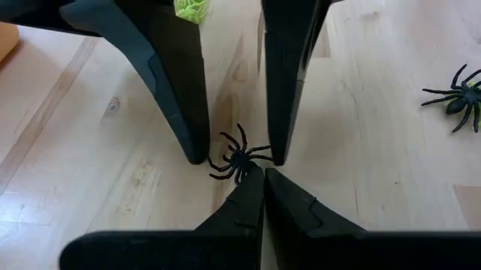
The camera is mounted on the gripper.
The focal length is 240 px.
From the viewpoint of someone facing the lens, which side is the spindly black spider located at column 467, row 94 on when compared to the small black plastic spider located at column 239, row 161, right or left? left
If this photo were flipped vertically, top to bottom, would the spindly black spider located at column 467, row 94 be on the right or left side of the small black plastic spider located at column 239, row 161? right
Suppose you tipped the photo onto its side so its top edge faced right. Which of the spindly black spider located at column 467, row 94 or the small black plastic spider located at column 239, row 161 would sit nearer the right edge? the spindly black spider
